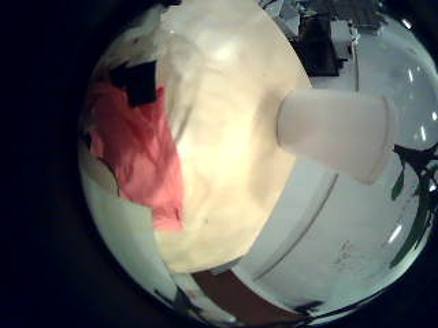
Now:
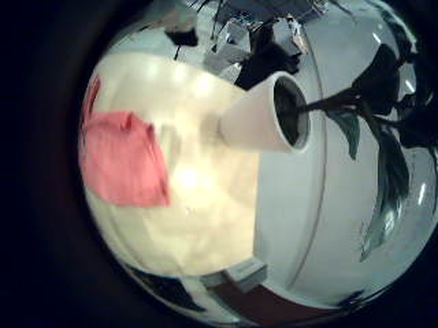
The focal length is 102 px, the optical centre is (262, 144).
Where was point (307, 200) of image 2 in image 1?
[306, 205]
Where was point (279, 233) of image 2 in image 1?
[267, 226]
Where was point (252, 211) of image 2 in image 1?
[268, 214]
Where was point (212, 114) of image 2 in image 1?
[275, 92]
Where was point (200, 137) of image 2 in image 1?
[253, 121]
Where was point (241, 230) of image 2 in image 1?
[251, 232]
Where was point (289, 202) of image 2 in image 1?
[287, 202]
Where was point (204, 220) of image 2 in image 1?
[222, 228]
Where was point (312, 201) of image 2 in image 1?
[311, 207]
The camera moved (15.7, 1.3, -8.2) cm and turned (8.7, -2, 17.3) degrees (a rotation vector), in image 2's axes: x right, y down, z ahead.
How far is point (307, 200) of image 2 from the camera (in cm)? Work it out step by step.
Match in image 1: (306, 205)
Lens distortion: too large to triangulate
Estimated depth ~ 66.0 cm
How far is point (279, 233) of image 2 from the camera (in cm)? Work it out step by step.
Match in image 1: (267, 226)
Lens distortion: too large to triangulate
Estimated depth ~ 74.8 cm
